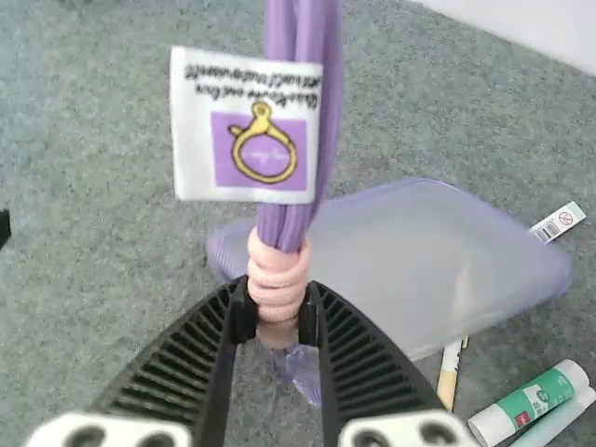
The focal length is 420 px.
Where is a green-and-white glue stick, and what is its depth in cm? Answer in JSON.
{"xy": [531, 403], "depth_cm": 26.9}
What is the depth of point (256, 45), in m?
0.41
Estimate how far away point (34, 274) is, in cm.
33.2
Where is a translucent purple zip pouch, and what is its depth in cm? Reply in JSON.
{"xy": [419, 262], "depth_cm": 30.3}
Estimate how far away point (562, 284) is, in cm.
31.1
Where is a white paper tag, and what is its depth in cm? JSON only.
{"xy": [247, 126], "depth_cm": 8.4}
